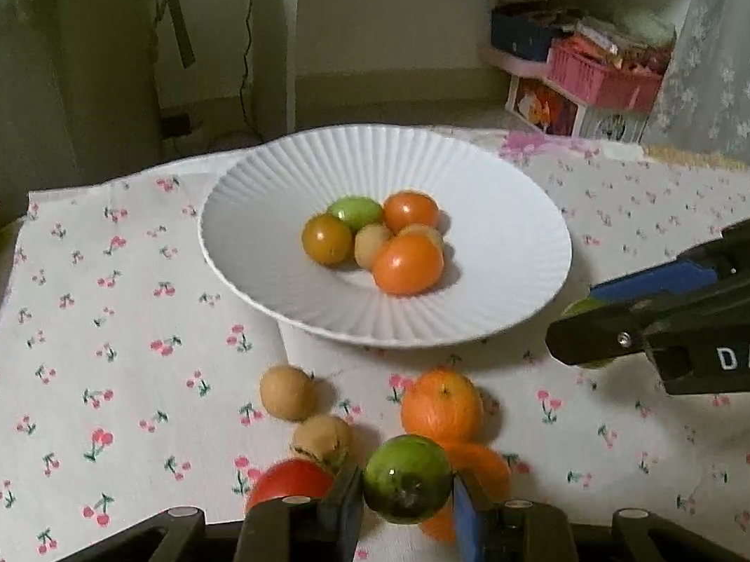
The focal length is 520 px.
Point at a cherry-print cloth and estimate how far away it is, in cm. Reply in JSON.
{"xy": [106, 370], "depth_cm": 24.8}
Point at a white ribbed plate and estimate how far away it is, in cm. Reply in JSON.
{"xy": [296, 174], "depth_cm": 32.9}
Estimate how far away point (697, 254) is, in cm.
17.2
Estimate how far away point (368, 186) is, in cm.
34.5
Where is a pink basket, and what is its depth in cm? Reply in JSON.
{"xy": [603, 71], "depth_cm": 100.4}
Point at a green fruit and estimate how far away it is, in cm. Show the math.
Position in the image: (408, 488)
Endpoints: (408, 434), (408, 524)
Size in the image = 524 - 434 = 90 px
Actual size: about 2.6 cm
Distance from the camera = focal length * actual size / size in the image = 520 * 2.6 / 90 = 15.0 cm
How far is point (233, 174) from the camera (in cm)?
30.1
